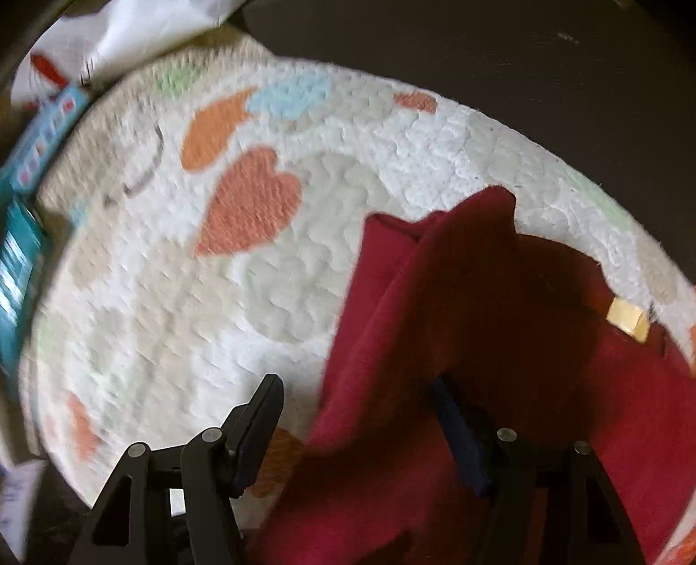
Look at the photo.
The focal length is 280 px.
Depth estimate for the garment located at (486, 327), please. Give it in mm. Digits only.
117

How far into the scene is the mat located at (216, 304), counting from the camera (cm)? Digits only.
16.4

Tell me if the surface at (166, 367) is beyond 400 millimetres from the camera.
No

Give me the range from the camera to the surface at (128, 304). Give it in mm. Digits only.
175

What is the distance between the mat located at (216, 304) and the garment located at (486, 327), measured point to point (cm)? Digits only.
15.7

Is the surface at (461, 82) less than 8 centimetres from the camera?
No

